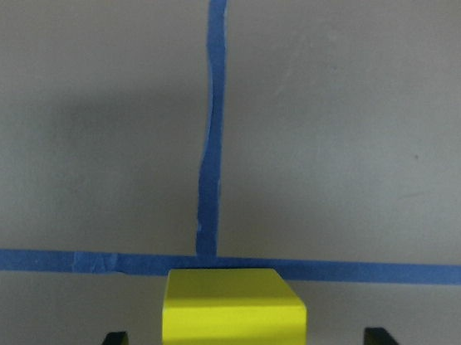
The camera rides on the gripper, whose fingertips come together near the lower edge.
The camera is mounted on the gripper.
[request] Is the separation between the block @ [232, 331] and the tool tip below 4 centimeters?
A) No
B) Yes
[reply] B) Yes
